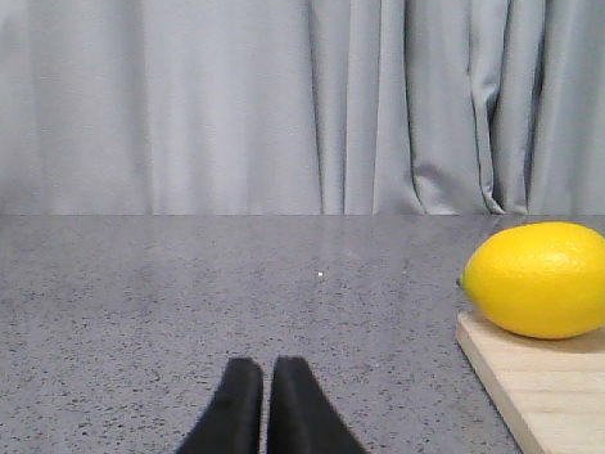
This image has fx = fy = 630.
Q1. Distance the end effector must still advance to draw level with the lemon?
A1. It's 0.205m.

